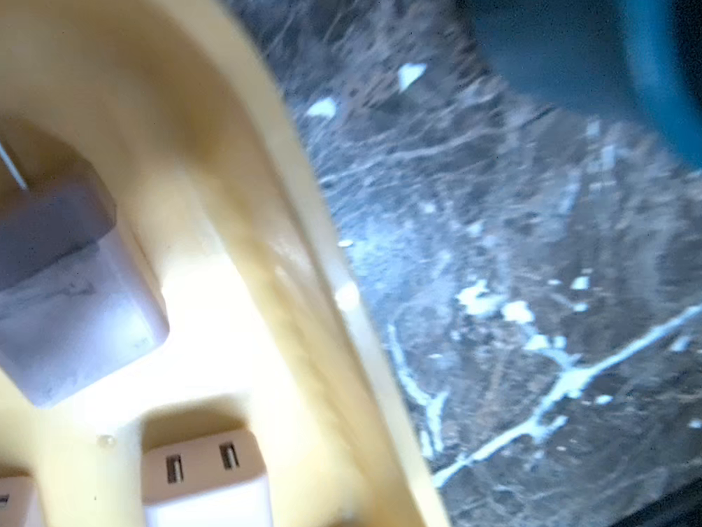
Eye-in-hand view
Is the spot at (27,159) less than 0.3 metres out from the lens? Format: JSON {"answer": true}
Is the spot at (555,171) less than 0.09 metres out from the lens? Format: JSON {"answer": false}
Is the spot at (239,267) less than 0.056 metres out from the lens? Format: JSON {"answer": false}
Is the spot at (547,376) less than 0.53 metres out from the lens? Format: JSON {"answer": true}
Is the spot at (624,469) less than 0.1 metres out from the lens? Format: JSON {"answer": false}
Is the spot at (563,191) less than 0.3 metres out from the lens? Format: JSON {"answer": true}
